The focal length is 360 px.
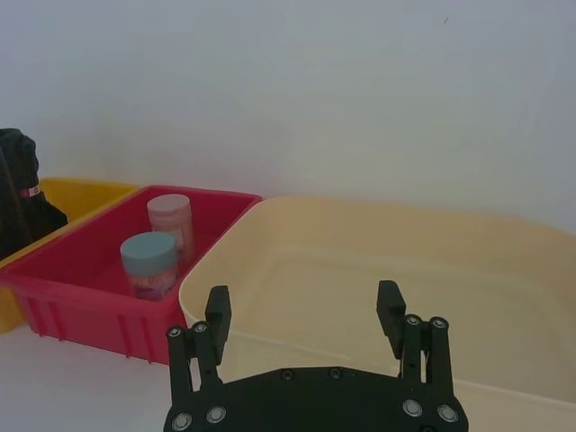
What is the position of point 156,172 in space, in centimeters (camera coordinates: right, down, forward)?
(-19.6, -6.4, 51.7)

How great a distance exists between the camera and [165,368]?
314 mm

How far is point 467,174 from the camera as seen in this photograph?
1.308 feet

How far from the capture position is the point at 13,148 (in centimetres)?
40.9

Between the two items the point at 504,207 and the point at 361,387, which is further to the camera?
the point at 504,207

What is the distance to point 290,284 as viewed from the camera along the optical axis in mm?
417

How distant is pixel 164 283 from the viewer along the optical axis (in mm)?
341

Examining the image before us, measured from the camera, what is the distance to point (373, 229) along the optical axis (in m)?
0.439

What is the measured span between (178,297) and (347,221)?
237mm

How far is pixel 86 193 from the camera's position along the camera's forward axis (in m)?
0.529

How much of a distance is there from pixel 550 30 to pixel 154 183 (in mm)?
503

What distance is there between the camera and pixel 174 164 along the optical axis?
504mm

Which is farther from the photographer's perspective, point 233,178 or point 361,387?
point 233,178

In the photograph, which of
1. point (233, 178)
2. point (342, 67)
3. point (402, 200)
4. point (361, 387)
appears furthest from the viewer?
point (233, 178)

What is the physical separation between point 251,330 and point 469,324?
0.218 m

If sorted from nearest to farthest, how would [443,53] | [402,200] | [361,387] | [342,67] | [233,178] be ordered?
[361,387]
[443,53]
[342,67]
[402,200]
[233,178]

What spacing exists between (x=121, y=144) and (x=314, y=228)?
0.308 meters

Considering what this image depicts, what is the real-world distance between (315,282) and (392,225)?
0.381 ft

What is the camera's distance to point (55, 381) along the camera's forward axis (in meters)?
0.303

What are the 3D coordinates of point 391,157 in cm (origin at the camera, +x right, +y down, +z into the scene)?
(12.0, -6.9, 41.7)

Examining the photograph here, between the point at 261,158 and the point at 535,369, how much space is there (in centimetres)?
36.3

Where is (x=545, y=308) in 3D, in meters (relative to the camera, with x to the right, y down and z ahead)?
(0.266, 0.096, 0.363)

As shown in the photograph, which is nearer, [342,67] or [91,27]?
[342,67]
